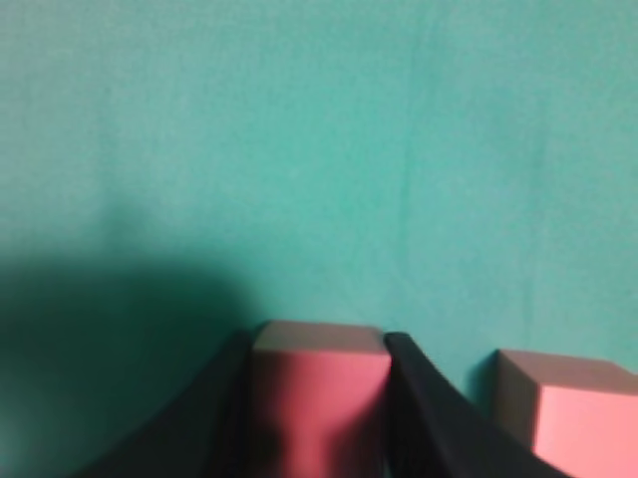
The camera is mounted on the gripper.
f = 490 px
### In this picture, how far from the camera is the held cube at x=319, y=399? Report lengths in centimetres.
From the viewpoint of this photo, the held cube at x=319, y=399 is 10.0 cm away.

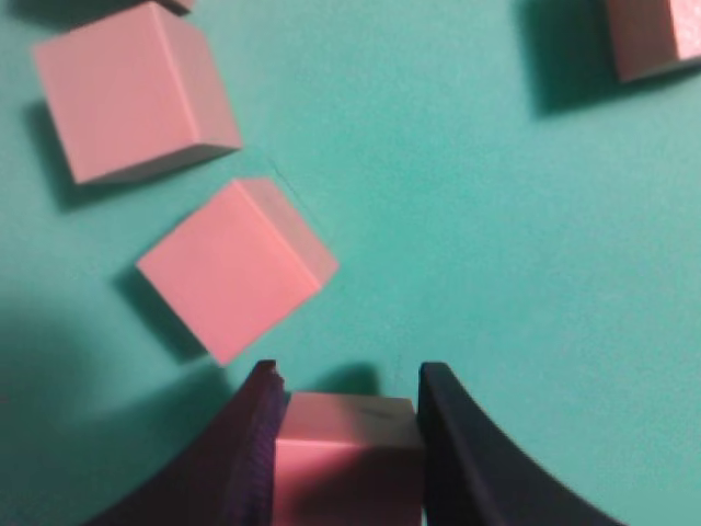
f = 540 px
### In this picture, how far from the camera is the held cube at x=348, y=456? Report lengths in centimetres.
From the viewpoint of this photo, the held cube at x=348, y=456 is 10.0 cm away.

